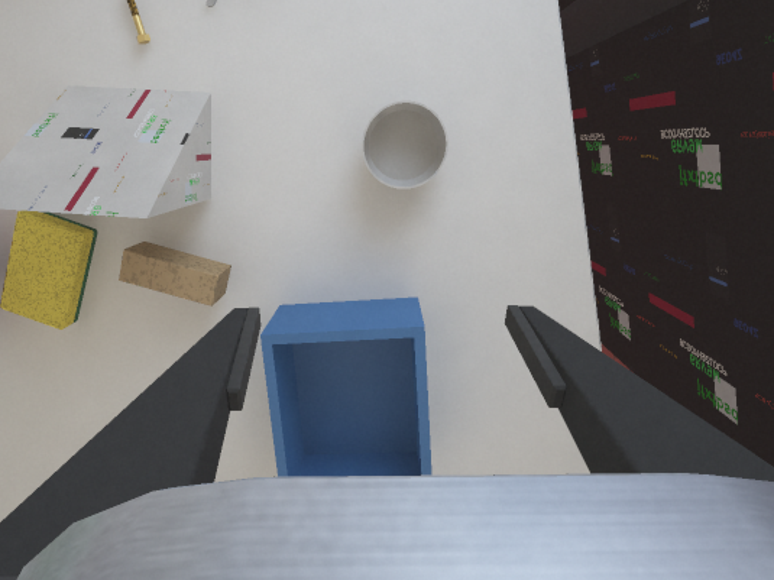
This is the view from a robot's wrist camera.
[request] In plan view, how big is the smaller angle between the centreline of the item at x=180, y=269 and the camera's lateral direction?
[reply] 16°
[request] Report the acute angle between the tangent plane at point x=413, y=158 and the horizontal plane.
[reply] 0°
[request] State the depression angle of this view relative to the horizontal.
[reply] 75°
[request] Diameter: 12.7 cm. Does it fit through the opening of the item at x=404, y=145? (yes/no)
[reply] no
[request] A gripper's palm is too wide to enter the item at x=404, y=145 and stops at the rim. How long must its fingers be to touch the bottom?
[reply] 3.2 cm
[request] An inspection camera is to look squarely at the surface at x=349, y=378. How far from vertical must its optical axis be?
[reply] 0°
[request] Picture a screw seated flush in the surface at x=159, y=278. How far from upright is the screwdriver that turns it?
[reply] 0°
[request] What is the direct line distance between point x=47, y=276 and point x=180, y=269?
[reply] 12.4 cm
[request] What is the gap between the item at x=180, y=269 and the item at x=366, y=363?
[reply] 4.9 cm
